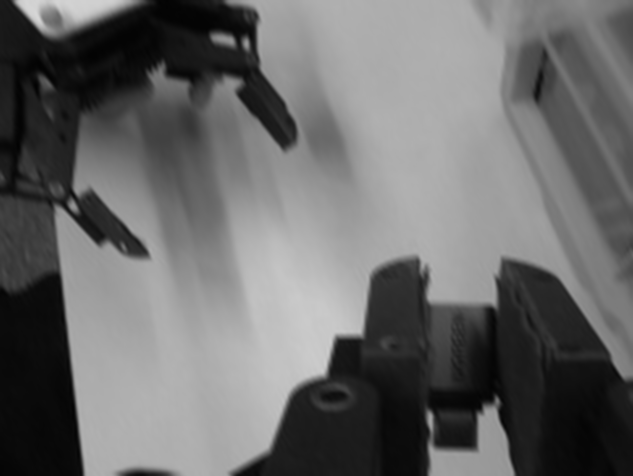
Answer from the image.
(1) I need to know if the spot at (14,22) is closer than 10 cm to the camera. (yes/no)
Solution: No
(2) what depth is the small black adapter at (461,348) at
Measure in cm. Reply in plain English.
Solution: Somewhere near 8.6 cm.
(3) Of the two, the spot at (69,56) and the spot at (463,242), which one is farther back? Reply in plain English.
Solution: My answer is the spot at (463,242).
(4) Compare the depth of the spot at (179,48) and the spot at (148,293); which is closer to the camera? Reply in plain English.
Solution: Closer: the spot at (179,48)
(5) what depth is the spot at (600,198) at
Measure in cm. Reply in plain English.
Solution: Close to 27.7 cm.
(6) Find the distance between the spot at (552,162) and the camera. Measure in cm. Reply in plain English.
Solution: It's 31.0 cm away.
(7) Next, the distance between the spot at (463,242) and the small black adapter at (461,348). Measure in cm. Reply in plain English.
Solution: Looks like 24.9 cm.
